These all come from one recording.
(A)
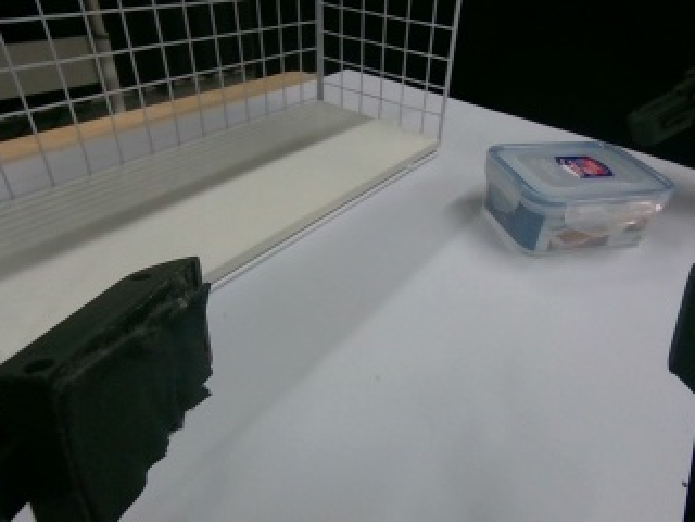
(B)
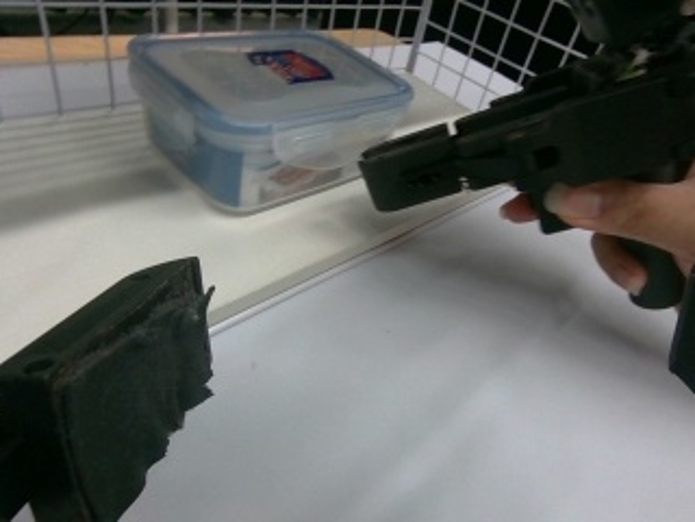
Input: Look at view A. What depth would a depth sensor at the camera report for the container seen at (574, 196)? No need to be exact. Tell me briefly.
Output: Roughly 12 in.
